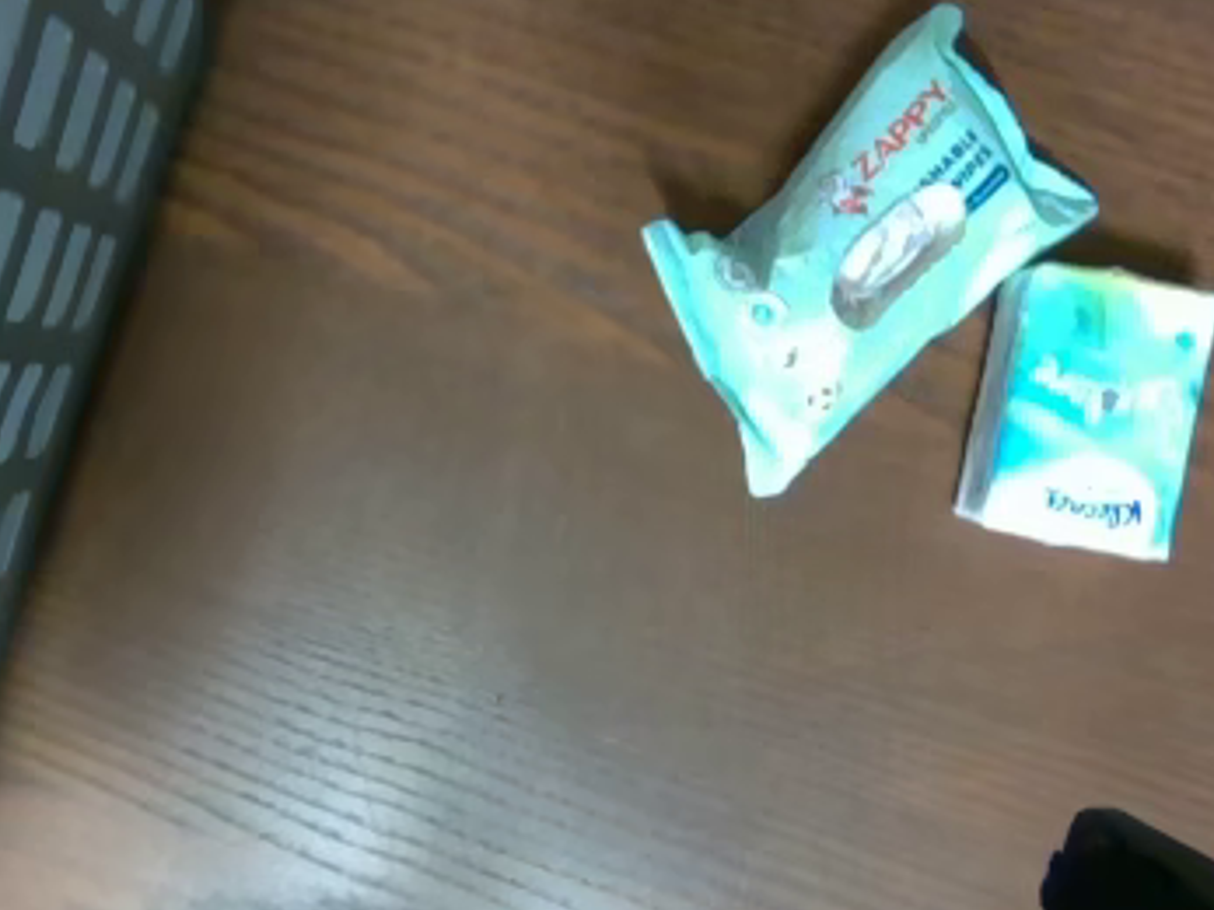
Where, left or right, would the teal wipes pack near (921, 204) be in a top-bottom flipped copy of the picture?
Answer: right
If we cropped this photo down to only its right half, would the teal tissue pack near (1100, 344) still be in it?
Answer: yes
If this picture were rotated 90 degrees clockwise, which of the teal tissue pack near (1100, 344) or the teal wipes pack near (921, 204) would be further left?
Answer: the teal tissue pack
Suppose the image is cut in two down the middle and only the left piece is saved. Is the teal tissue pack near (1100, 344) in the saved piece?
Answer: no
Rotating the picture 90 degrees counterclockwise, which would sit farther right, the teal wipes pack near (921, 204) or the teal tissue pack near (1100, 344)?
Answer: the teal tissue pack
